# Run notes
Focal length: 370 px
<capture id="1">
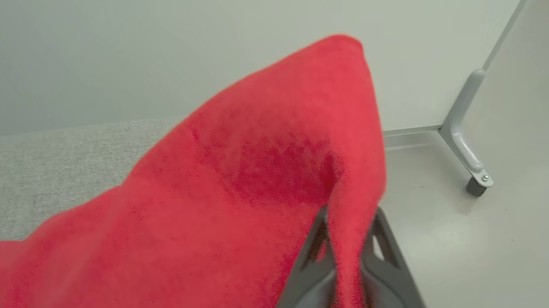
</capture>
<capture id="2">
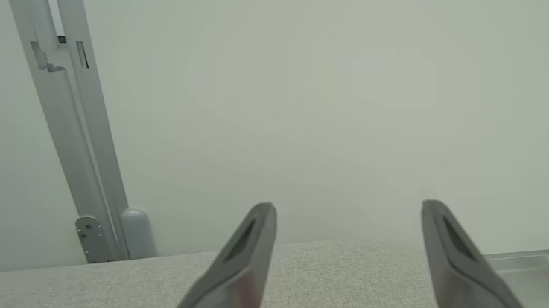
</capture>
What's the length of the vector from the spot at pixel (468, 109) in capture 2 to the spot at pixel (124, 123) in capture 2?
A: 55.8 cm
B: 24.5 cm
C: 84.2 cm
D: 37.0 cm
A

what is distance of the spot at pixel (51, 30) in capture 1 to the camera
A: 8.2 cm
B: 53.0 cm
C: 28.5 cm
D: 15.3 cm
B

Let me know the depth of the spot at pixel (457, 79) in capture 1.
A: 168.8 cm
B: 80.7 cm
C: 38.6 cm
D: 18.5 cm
B

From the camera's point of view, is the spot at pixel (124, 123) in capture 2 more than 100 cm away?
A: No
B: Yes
A

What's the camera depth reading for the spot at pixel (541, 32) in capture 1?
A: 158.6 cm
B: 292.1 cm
A

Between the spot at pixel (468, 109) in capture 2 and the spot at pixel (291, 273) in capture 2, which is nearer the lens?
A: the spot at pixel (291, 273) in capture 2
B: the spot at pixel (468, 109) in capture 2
A

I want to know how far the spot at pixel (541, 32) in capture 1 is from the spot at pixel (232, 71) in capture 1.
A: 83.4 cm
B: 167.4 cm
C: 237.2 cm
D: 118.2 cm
B

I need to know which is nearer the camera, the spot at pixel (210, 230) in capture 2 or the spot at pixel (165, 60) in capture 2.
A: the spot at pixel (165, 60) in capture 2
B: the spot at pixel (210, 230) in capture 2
A

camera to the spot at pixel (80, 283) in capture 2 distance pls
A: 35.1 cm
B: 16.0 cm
A

